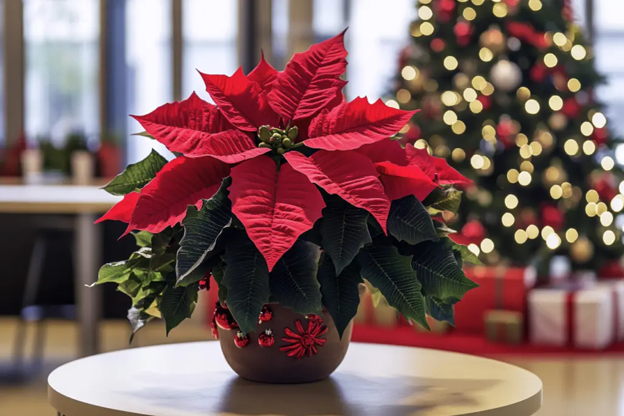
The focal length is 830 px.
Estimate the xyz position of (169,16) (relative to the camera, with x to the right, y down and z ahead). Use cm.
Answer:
(-128, -171, 737)

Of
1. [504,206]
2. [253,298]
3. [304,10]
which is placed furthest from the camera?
[304,10]

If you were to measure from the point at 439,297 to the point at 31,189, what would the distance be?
369 cm

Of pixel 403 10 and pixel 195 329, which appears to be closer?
pixel 195 329

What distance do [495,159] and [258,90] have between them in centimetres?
378

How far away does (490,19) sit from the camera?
181 inches

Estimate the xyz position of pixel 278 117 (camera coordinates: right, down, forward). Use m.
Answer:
(-0.04, -0.11, 1.00)

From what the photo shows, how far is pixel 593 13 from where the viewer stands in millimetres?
6961

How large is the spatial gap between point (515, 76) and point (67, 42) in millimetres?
4497

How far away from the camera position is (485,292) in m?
4.17

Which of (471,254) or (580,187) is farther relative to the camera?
(580,187)

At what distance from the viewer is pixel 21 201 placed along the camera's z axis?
3127 millimetres

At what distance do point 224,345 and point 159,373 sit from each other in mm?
116

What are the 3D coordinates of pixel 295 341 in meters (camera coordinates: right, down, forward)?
(-0.02, 0.16, 0.99)

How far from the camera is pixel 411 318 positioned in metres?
0.91

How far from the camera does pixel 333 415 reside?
0.88 m

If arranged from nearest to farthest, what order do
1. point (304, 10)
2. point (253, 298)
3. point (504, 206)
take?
point (253, 298)
point (504, 206)
point (304, 10)

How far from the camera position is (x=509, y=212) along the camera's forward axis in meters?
4.43

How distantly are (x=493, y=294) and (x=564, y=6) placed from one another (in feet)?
5.75

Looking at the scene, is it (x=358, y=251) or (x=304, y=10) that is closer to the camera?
(x=358, y=251)

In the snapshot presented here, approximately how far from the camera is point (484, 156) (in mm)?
4512

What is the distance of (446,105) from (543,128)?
0.54 meters

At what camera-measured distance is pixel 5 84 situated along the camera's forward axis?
285 inches
